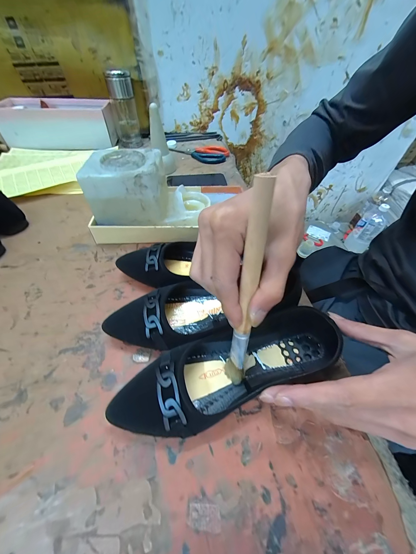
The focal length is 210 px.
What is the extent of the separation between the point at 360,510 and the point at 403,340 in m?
0.146

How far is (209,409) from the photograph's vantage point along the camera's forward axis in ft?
0.704

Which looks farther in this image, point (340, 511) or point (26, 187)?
point (26, 187)

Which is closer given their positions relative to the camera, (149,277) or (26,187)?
(149,277)

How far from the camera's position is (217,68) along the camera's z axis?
0.623m

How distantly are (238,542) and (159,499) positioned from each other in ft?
0.227

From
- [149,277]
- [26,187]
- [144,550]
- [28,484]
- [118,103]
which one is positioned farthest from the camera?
[118,103]

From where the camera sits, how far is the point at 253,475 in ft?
0.617

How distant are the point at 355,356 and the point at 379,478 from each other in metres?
0.103

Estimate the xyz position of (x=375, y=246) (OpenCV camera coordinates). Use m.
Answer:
(0.297, -0.053, 0.371)

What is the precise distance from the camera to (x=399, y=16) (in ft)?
1.928

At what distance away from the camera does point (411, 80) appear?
21.7 cm

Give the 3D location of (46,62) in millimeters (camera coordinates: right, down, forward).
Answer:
(-413, -551, 538)

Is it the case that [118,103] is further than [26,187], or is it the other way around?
[118,103]

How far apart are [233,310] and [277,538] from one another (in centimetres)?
18.1

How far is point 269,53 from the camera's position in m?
0.610

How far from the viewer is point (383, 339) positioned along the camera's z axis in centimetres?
18.7

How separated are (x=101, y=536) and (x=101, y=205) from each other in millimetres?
370

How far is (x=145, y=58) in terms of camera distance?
58.7 cm

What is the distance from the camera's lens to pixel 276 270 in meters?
0.165

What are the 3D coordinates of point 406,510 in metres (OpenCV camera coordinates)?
(0.165, 0.195, 0.175)

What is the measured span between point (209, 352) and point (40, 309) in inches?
9.46

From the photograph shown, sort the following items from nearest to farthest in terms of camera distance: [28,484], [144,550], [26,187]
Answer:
[144,550] < [28,484] < [26,187]
